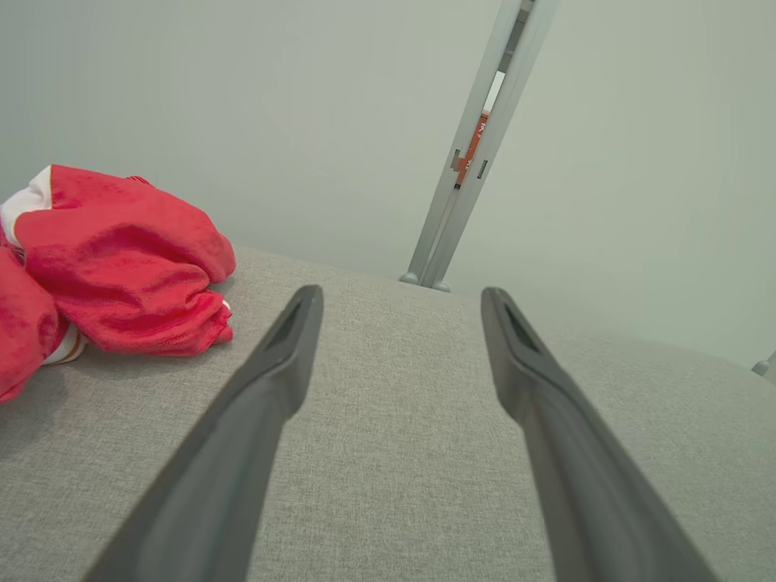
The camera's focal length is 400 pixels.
Judging by the image, how wide do you think the red fabric at (128,251) is? Answer: Close to 132 mm.
Checking: how far is the red fabric at (128,251) from my camera right now? Answer: The red fabric at (128,251) sits about 252 mm away.
